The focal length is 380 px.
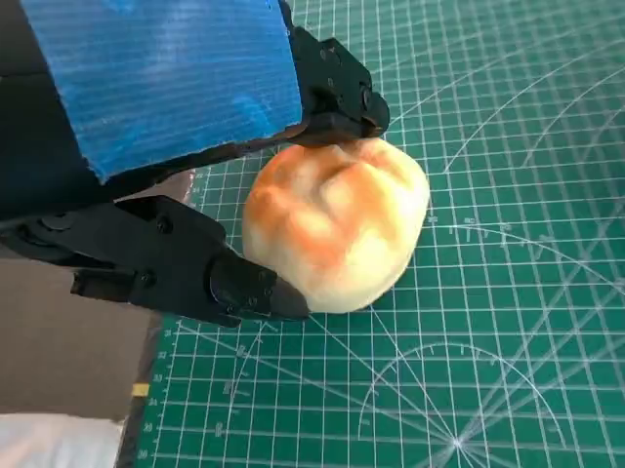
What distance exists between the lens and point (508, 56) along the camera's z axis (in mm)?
206

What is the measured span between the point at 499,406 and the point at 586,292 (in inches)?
2.23

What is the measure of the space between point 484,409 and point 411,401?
26 millimetres

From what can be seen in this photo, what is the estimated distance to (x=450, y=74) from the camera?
0.208 metres

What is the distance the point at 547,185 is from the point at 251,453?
168 millimetres

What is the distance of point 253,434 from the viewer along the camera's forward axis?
5.84 inches

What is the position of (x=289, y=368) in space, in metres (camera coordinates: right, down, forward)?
(-0.009, 0.054, 0.158)

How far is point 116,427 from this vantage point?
160mm

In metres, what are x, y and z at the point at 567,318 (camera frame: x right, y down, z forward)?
(0.098, 0.031, 0.145)

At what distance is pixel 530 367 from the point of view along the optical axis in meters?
0.141

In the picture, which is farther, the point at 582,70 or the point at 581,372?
the point at 582,70

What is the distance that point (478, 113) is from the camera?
0.194 m

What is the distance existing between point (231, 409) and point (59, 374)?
0.290 ft

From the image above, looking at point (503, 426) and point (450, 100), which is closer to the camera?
point (503, 426)

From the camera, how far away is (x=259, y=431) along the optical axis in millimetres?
149

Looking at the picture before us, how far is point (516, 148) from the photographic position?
0.181 m
